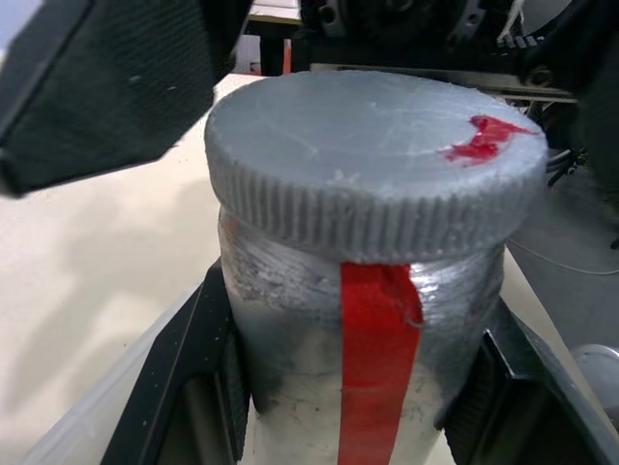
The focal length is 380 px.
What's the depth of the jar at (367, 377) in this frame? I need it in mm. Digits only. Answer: 57
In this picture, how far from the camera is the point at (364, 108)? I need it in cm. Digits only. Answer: 6.3
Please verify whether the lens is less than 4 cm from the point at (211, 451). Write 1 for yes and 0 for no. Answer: 0
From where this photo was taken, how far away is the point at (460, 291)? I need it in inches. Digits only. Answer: 2.2
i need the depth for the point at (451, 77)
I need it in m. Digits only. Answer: 0.089
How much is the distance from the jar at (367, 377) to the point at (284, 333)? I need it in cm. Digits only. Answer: 1.4
